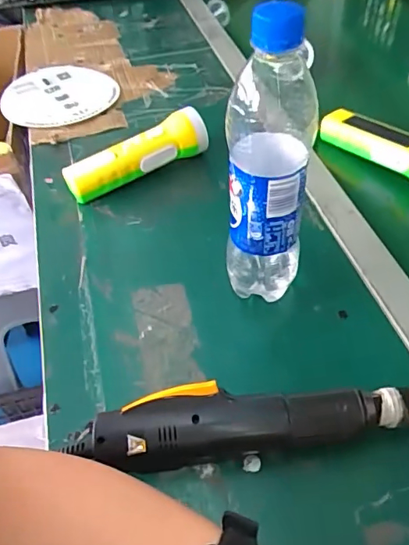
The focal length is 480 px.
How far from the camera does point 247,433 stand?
32.8cm

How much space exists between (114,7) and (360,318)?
2.630 ft

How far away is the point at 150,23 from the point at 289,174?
702 mm

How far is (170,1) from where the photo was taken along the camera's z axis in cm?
93.8

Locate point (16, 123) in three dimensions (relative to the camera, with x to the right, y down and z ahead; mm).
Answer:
(-256, -201, 671)

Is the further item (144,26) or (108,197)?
(144,26)

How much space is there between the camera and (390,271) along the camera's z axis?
46.5 centimetres

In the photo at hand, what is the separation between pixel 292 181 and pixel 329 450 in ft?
0.64

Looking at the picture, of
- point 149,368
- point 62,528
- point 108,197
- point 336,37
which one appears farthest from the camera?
point 336,37

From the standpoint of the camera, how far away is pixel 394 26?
107.3 cm

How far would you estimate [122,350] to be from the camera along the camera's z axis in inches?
16.22

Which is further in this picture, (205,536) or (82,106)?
(82,106)

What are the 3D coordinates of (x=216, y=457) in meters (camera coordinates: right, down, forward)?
(0.009, 0.131, 0.331)

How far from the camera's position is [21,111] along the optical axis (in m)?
0.70

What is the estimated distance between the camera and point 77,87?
72.5 cm

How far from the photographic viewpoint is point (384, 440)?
34.2 centimetres

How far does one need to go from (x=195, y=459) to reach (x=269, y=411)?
64 millimetres

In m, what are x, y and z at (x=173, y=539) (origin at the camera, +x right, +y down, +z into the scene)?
(-0.017, 0.148, 0.257)

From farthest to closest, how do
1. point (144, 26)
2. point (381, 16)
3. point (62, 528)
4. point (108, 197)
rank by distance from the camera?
point (381, 16) > point (144, 26) > point (108, 197) > point (62, 528)

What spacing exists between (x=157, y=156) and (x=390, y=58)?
0.80 meters

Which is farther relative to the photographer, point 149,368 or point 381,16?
point 381,16

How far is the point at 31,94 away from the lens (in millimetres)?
718
